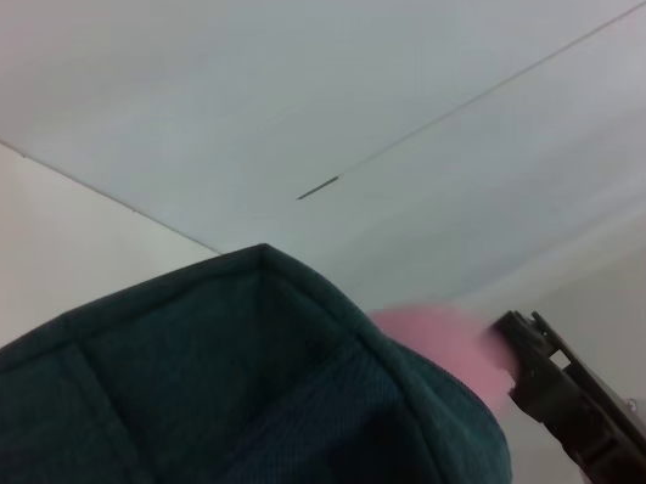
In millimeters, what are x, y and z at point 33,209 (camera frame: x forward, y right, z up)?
(450, -177, 20)

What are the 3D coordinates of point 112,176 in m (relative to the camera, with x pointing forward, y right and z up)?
(0.536, -0.153, 0.048)

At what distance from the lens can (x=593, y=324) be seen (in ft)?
4.804

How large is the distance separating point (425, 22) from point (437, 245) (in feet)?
1.563

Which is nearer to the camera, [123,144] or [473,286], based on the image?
[123,144]

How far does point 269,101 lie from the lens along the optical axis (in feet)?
1.723

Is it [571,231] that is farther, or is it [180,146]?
[571,231]

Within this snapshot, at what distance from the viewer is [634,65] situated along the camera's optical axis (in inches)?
27.73

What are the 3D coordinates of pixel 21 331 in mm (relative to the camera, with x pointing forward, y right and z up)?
(379, -155, -46)

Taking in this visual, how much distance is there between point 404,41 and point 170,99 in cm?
16.9

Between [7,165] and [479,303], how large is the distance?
1016 mm

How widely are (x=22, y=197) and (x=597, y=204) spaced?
0.847m

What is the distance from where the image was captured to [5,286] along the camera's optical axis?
1.265 ft

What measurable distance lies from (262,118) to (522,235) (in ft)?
2.023

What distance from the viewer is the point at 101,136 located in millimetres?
488

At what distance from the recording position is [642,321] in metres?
1.445

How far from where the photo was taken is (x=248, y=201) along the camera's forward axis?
2.140ft

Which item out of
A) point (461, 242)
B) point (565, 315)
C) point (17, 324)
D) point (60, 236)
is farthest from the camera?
point (565, 315)

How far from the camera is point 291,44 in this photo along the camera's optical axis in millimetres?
478

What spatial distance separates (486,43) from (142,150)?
10.60 inches

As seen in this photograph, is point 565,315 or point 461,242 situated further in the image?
point 565,315

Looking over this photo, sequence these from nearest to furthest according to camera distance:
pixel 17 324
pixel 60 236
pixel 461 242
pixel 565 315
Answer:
pixel 17 324 → pixel 60 236 → pixel 461 242 → pixel 565 315

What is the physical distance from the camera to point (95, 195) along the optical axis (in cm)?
54.1
